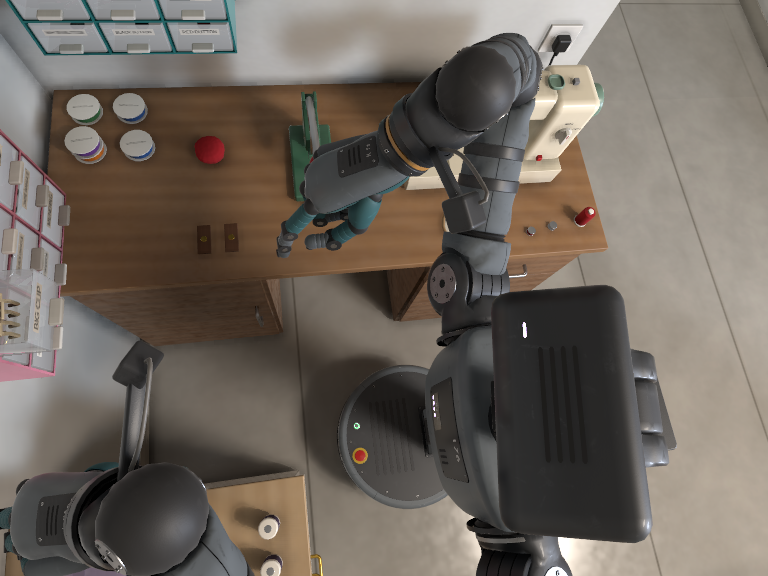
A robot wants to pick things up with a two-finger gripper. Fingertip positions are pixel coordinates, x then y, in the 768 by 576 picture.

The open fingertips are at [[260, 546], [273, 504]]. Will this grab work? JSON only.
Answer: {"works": true}

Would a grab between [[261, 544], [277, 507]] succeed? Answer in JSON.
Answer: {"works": true}

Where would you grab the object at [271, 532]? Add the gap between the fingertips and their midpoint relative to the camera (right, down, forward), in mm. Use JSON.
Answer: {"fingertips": [[257, 517], [281, 533]], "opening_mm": 55, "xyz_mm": [-216, 450, 926]}

